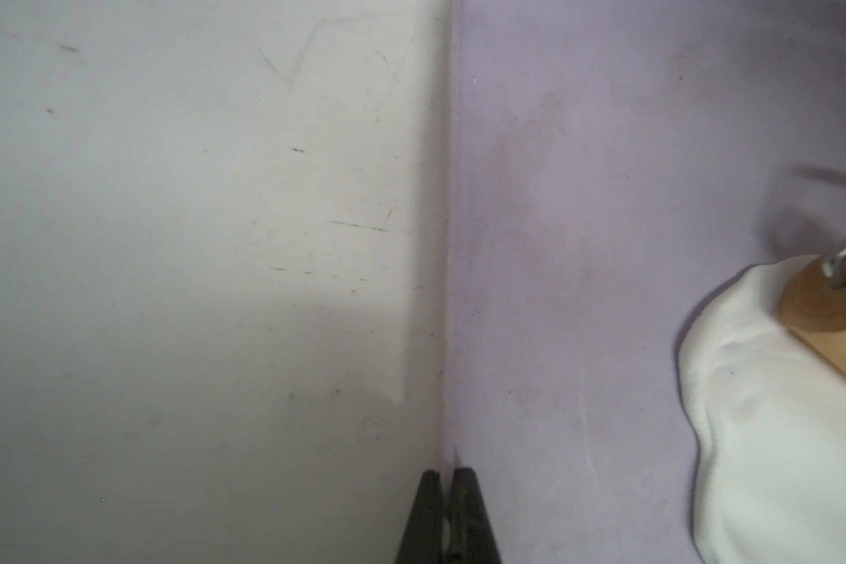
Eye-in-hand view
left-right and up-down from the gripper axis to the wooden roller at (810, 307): Right by 122 mm, then up by 34 mm
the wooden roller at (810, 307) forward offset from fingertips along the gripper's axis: 35 mm
